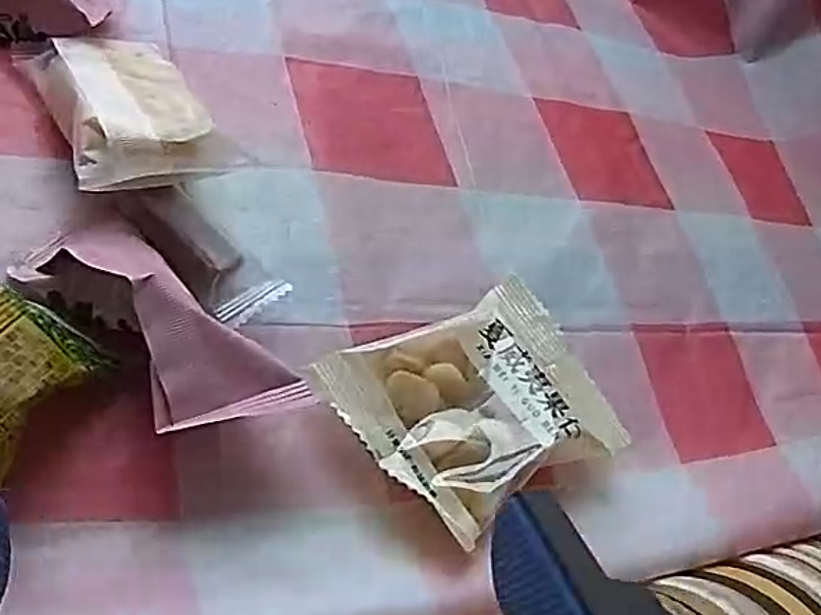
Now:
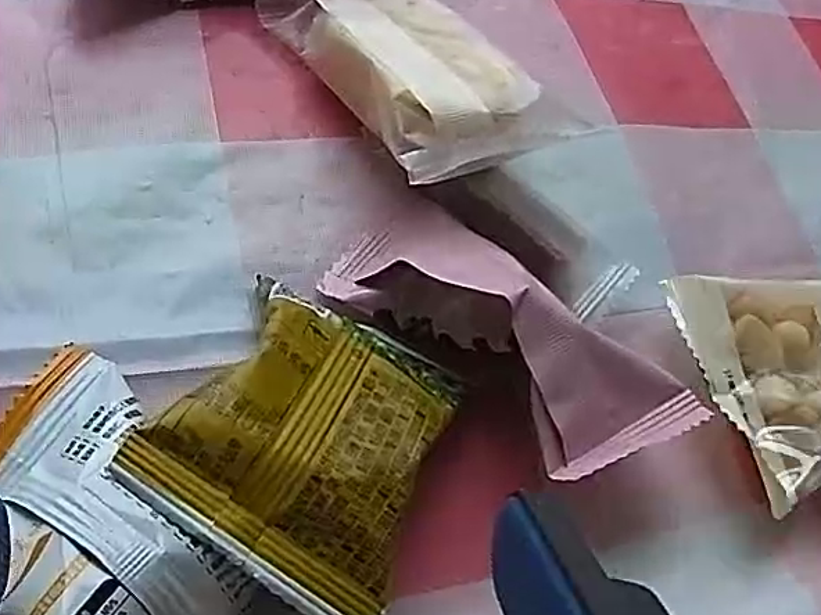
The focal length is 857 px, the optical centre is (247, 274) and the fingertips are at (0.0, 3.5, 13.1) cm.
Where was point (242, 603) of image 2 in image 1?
out of view
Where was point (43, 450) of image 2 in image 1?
out of view
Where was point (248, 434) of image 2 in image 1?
out of view
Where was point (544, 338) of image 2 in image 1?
[161, 317]
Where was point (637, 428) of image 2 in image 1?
[243, 404]
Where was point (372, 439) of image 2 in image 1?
[0, 373]
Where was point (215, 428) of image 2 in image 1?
out of view
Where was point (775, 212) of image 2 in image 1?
[462, 261]
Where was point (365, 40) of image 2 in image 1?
[78, 78]
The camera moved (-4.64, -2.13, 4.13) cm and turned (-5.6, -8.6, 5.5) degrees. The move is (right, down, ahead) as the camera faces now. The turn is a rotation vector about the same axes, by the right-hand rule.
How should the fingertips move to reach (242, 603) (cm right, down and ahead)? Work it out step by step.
In image 1: out of view, so can't triangulate
Depth ≈ 14.0 cm
Right of the camera ≈ -0.1 cm
Down from the camera ≈ 5.7 cm
From the fingertips = (right, down, depth) - fingertips = (-0.1, 5.7, 14.0) - (0.0, 3.5, 13.1) = (-0.1, 2.2, 0.9) cm
Would the fingertips close on that exact spot? no
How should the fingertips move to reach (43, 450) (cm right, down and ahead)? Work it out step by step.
In image 1: out of view, so can't triangulate
Depth ≈ 14.3 cm
Right of the camera ≈ -3.5 cm
Down from the camera ≈ 3.1 cm
From the fingertips = (right, down, depth) - fingertips = (-3.5, 3.1, 14.3) - (0.0, 3.5, 13.1) = (-3.5, -0.4, 1.2) cm
Would the fingertips close on that exact spot? maybe
